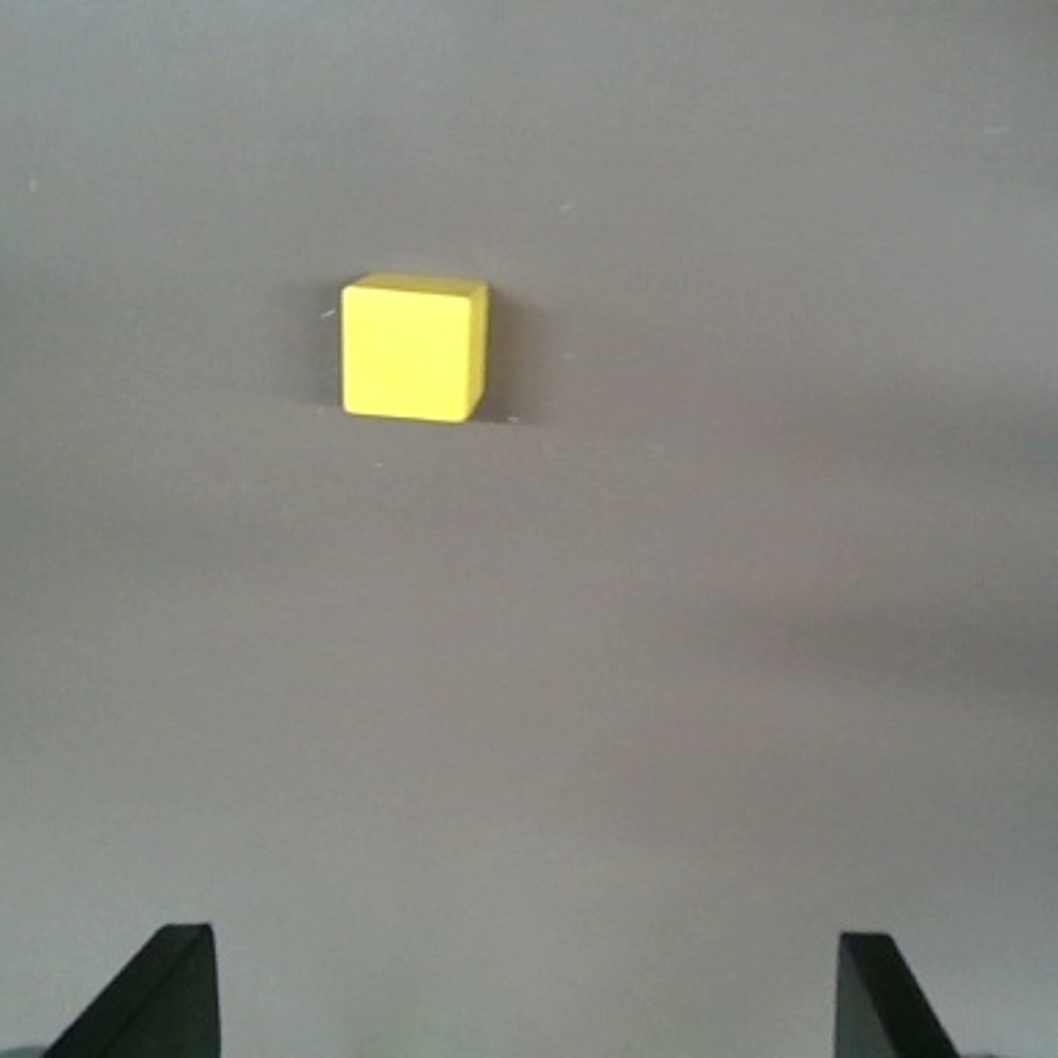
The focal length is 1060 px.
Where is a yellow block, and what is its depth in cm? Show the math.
Pixel: (410, 325)
Edges: (342, 343), (484, 350)
Apparent span = √((484 - 342)² + (350 - 343)²) = 142 px
Physical span ≈ 5.4 cm
Depth = focal length · physical span / apparent span = 1060 · 5.4 / 142 = 40.3 cm
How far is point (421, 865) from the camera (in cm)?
56.5
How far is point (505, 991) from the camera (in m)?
0.598
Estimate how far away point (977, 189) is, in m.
0.425
